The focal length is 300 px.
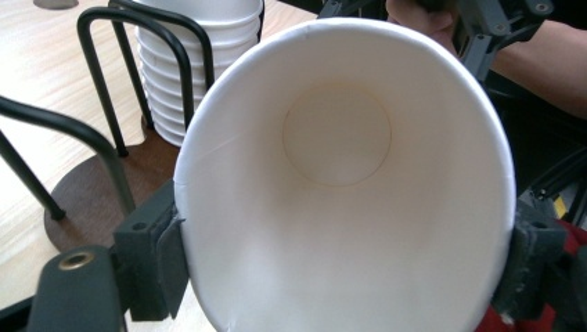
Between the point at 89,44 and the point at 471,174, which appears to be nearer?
the point at 471,174

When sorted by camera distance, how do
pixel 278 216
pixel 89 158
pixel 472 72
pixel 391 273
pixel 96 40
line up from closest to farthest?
pixel 391 273 → pixel 278 216 → pixel 472 72 → pixel 89 158 → pixel 96 40

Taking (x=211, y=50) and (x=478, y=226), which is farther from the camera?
(x=211, y=50)

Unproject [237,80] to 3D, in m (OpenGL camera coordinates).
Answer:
(-0.013, 0.019, -0.067)

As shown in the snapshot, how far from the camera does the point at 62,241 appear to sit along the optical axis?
192 millimetres

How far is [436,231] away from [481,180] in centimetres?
2.1

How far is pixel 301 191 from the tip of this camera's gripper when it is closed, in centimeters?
1.6

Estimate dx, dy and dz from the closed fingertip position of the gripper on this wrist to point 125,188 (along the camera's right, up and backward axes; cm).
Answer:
(-8.8, -0.3, -2.6)

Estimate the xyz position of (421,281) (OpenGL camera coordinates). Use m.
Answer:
(0.035, -0.031, -0.081)

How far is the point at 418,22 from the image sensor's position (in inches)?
7.62

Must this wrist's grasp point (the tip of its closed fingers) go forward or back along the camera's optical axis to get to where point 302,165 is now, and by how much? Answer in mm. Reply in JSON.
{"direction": "forward", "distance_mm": 22}

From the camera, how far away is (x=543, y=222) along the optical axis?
0.205 ft

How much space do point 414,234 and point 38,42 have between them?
1.448 ft

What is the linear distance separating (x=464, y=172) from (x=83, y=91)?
1.153 ft

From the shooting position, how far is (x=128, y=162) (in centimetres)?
24.2

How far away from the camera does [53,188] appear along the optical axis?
0.228m

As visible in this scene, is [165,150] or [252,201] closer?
[252,201]

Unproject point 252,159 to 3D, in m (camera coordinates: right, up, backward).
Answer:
(-0.013, 0.002, -0.098)

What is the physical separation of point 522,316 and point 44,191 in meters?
0.231

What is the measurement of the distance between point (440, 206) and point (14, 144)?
1.044 ft

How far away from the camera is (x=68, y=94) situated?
0.969ft

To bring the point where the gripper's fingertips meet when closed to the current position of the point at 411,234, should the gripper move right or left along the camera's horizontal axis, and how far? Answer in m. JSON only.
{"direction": "right", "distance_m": 0.026}

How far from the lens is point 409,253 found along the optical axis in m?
0.088

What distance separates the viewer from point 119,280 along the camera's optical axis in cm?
6.2

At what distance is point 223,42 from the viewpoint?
19.8 cm

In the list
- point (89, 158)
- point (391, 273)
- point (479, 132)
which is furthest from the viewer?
point (89, 158)

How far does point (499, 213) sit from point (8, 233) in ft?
0.904
